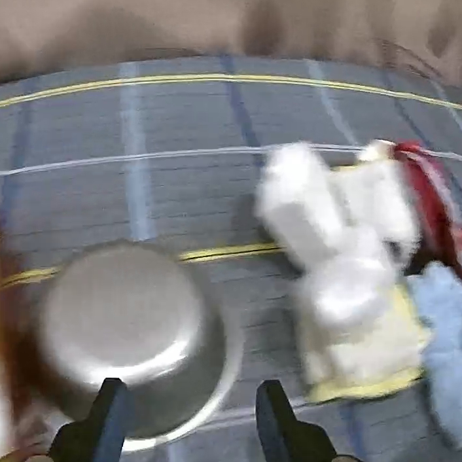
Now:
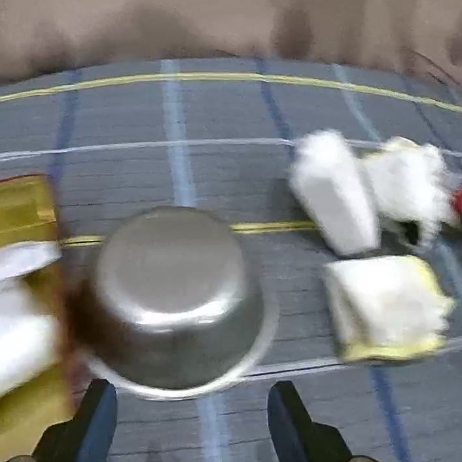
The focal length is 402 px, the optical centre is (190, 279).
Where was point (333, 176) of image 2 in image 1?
[301, 199]
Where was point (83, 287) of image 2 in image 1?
[33, 333]
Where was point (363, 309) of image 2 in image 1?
[334, 344]
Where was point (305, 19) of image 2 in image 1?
[275, 12]
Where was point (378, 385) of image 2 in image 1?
[350, 426]
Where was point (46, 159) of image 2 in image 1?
out of view
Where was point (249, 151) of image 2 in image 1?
[213, 163]
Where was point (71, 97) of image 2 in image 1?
[25, 109]
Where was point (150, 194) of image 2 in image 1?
[107, 217]
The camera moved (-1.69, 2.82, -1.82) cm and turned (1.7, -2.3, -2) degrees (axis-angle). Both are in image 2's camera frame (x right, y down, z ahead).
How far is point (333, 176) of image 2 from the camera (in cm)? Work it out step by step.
Match in image 1: (301, 199)
Lens distortion: too large to triangulate
Estimated depth ≈ 23.3 cm
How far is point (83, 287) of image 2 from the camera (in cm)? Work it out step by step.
Match in image 1: (33, 333)
Lens distortion: too large to triangulate
Estimated depth ≈ 21.9 cm
